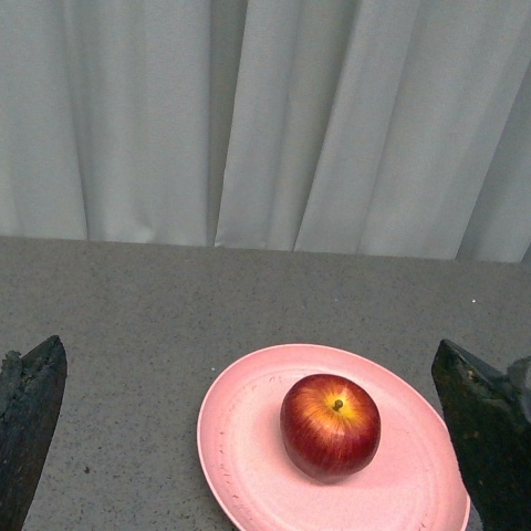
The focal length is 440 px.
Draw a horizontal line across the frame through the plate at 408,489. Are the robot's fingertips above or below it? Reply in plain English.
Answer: The robot's fingertips appear above the plate at 408,489 in the frame.
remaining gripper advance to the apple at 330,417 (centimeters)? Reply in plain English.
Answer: The approach-axis offset between the TCP and the apple at 330,417 is 15.9 centimeters.
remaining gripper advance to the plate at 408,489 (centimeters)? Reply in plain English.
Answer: The approach-axis offset between the TCP and the plate at 408,489 is 14.7 centimeters.
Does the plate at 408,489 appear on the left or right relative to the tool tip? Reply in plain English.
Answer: To bring the tool in line with the plate at 408,489, nudge it right.
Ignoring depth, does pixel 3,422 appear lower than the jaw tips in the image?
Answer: Yes.
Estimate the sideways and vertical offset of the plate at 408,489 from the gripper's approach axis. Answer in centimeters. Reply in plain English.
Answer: To center the plate at 408,489 on the tool axis, the gripper moves 16.1 centimeters to the right and 27.4 centimeters down.
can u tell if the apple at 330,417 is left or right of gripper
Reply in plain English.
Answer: Relative to my fingers, the apple at 330,417 is on my right.
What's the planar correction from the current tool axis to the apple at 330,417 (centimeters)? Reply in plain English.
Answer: The sideways and vertical offset from the gripper's axis to the apple at 330,417 is 8.7 centimeters to the right and 20.0 centimeters down.
